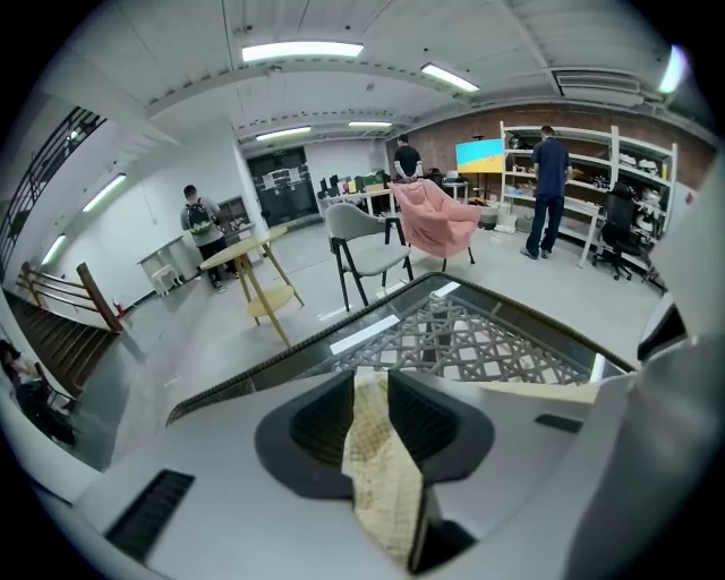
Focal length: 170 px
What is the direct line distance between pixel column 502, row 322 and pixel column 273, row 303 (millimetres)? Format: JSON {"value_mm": 1265}
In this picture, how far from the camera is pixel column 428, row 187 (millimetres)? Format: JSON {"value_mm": 1649}
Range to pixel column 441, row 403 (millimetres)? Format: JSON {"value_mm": 58}
